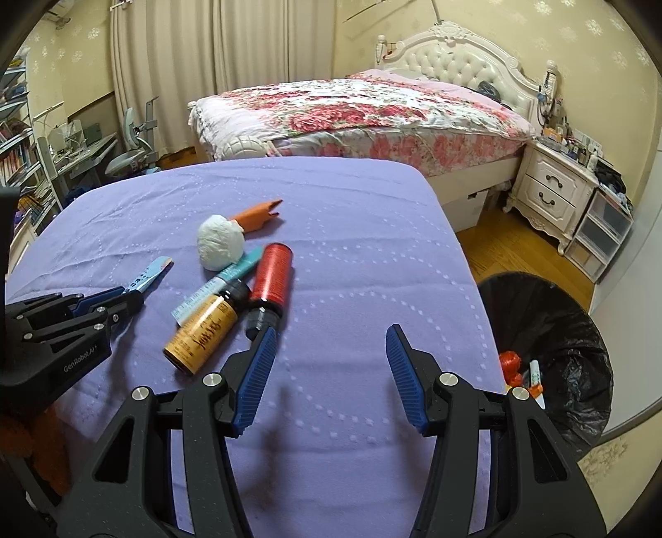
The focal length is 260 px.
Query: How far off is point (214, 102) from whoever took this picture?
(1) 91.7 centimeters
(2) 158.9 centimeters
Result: 1
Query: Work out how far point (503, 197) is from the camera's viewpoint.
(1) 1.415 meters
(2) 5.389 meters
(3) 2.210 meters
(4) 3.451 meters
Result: 1
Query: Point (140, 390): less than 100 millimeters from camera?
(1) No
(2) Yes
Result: 2
